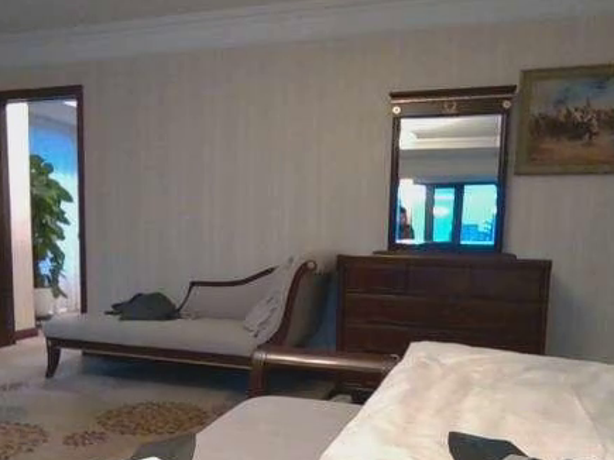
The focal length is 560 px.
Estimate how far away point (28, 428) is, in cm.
264.2
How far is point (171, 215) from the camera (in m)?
3.96
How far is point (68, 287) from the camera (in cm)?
551.4
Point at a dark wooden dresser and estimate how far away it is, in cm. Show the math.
Position in the image: (480, 301)
Endpoints: (338, 304), (546, 304)
Size in the image = 546 − 338 = 208 px
True size ≈ 111.0 cm
Depth = focal length × true size ÷ size in the image = 560 × 111.0 ÷ 208 = 298.8 cm
